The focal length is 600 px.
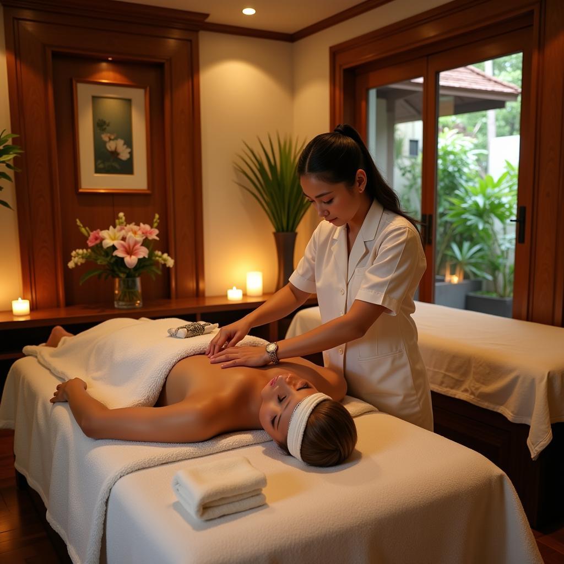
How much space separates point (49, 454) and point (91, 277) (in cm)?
207

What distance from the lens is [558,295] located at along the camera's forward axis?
2.84 metres

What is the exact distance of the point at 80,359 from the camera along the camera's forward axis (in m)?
2.38

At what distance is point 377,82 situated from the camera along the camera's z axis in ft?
12.6

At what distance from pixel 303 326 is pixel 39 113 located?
78.4 inches

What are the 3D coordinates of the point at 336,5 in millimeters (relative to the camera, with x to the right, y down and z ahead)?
(336, -1695, 3662)

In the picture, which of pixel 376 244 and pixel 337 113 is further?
pixel 337 113

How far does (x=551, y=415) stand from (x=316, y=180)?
4.09 feet

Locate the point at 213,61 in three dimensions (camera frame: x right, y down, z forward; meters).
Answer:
(-0.46, -1.49, 4.05)

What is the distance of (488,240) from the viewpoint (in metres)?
3.29

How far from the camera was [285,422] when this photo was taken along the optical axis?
1.52 m

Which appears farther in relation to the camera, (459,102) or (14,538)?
(459,102)

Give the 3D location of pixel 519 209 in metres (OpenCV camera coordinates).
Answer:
(1.19, -0.36, 2.99)

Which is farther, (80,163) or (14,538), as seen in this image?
(80,163)

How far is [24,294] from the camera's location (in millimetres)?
3600

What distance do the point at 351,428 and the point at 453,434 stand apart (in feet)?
4.24

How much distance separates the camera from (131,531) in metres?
1.31

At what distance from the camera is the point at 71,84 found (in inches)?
145

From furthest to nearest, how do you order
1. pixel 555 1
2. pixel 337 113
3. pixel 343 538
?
pixel 337 113
pixel 555 1
pixel 343 538

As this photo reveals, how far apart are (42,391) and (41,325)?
4.31ft

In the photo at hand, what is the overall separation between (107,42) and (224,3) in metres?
0.76

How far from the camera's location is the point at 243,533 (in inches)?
46.8

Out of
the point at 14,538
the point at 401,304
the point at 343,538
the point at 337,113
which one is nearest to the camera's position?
the point at 343,538
